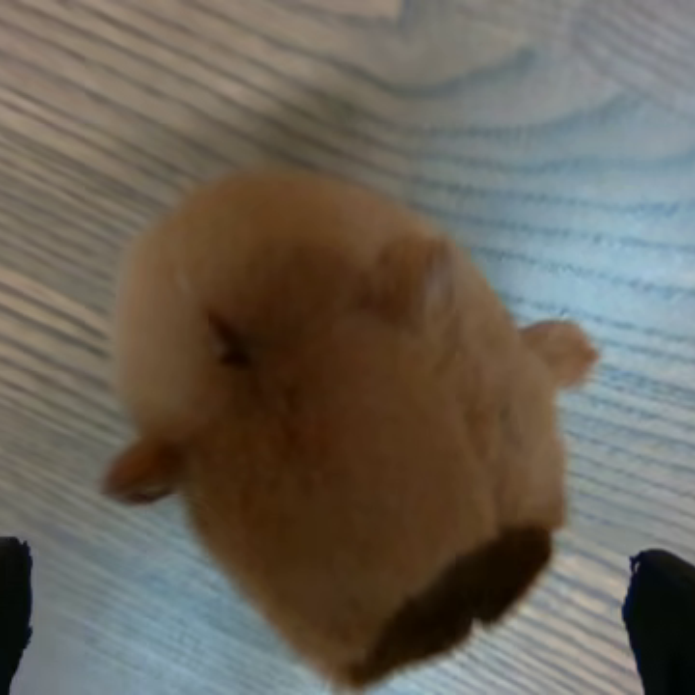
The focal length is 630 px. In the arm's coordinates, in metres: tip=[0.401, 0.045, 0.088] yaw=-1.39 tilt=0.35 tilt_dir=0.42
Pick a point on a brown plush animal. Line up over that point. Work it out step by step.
Brown plush animal: at (338, 387)
Spot straight below the gripper: (328, 571)
Offset right in the image ≈ 0.001 m
Offset up in the image ≈ 0.029 m
Image right, in the arm's axes = (cos(yaw), sin(yaw)) = (cos(-1.39), sin(-1.39)) = (0.180, -0.984)
Image up, in the arm's axes = (-sin(yaw), cos(yaw)) = (0.984, 0.180)
Move = offset right × image right + offset up × image up = 0.001 × (0.180, -0.984) + 0.029 × (0.984, 0.180) = (0.029, 0.004) m
Goal = tip + move = (0.401, 0.045) + (0.029, 0.004) = (0.430, 0.049) m
Distance to move = √(0.029² + 0.004²) = 0.029 m
Already lined up (within 0.02 m)? 0.029 ≥ 0.02, so no
